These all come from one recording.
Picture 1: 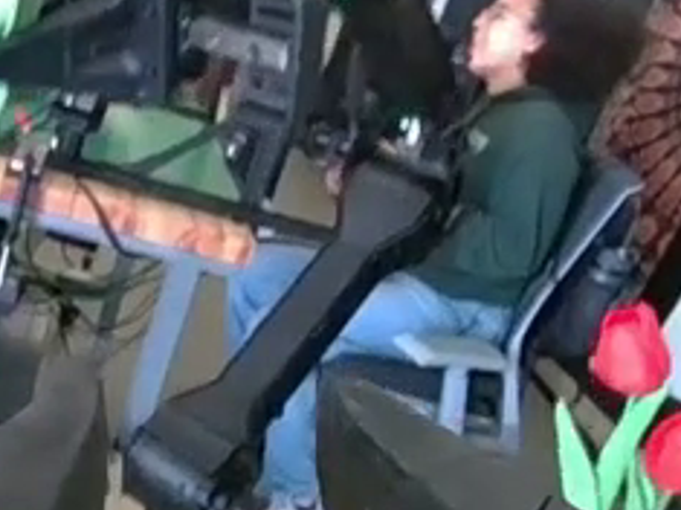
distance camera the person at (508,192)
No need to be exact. approx. 7 feet
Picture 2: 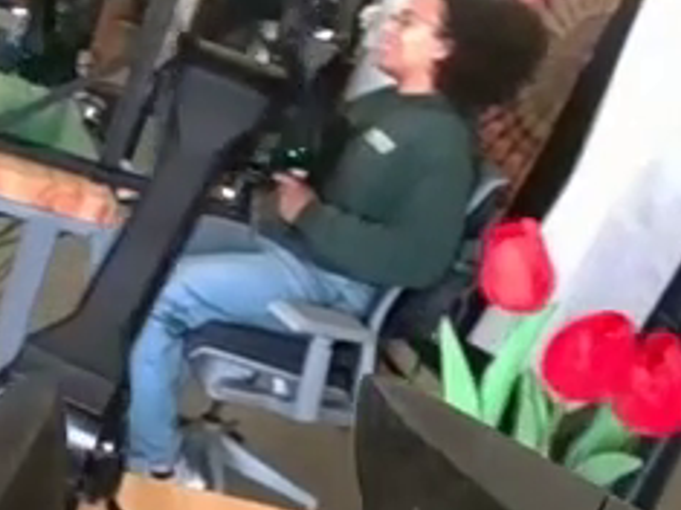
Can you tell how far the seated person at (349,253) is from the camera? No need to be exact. approx. 7 feet
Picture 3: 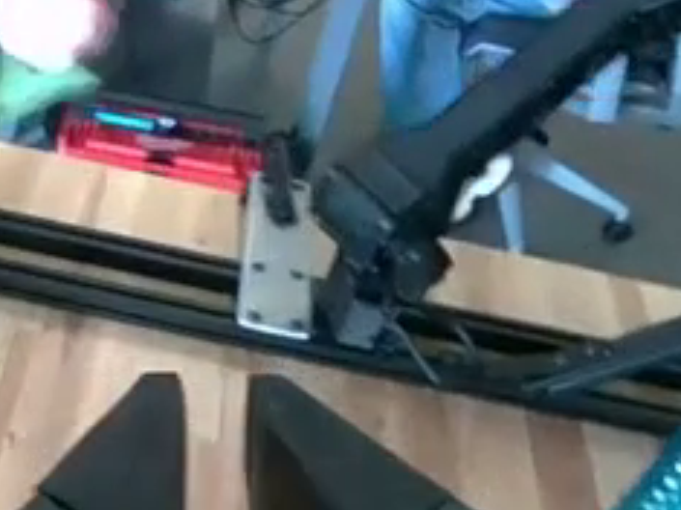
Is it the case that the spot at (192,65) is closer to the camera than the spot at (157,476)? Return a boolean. false
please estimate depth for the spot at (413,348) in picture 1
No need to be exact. approx. 7 feet
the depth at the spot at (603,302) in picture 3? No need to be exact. approx. 3 feet
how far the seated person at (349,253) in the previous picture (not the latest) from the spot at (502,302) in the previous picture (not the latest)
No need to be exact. approx. 5 feet
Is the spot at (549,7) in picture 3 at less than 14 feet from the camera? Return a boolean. true
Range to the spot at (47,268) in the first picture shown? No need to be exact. approx. 9 feet
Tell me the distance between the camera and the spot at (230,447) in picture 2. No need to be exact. approx. 8 feet
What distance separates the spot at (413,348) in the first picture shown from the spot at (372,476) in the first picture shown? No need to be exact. approx. 7 feet
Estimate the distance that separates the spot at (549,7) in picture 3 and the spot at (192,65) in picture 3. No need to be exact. approx. 3 feet
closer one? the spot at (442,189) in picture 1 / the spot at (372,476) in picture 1 the spot at (372,476) in picture 1
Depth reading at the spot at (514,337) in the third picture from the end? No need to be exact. approx. 7 feet
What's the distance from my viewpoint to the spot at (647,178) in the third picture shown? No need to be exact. approx. 9 feet
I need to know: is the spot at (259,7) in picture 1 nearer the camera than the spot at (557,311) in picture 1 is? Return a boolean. true
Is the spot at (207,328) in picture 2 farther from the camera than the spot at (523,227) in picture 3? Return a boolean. false
